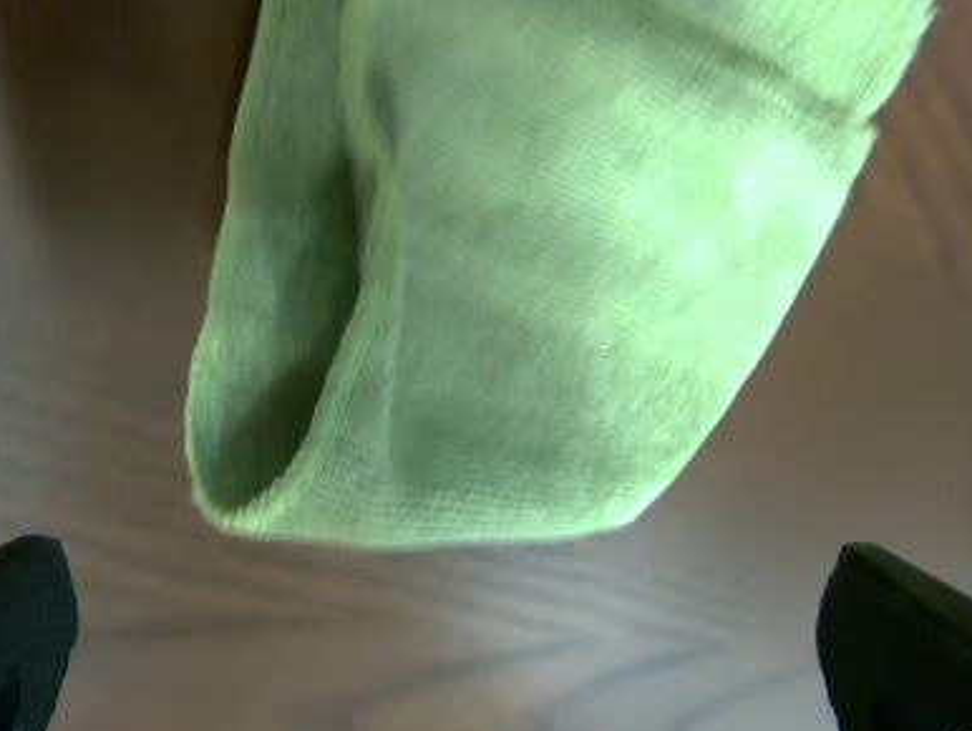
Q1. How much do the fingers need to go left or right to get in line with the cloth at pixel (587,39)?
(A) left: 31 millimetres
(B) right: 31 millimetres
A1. B

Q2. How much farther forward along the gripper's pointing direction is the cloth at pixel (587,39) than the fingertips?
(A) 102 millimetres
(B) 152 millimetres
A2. A

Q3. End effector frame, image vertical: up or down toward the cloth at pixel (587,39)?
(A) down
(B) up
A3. B

